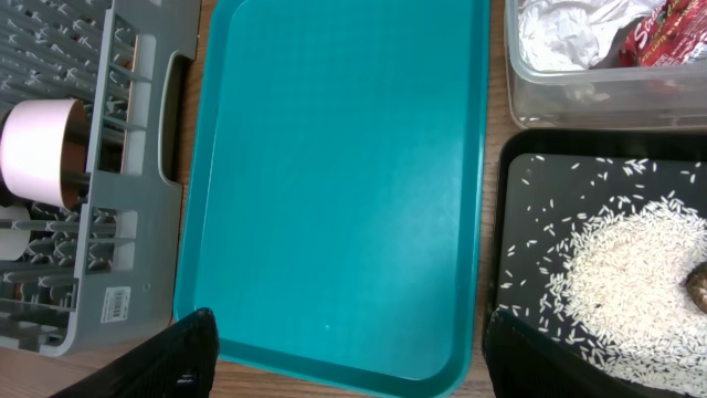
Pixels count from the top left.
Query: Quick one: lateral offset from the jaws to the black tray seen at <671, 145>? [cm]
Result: 23.5 to the right
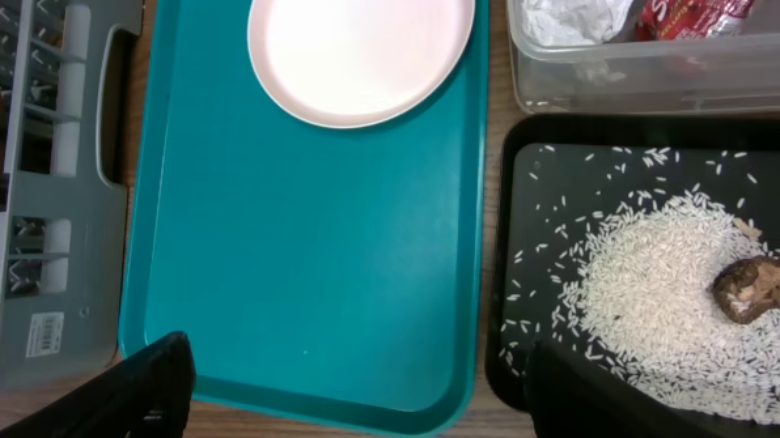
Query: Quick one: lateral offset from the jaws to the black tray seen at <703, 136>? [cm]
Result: 22.1 to the right
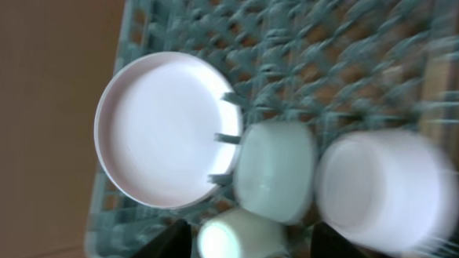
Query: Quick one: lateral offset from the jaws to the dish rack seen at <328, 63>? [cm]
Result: 10.2 to the right
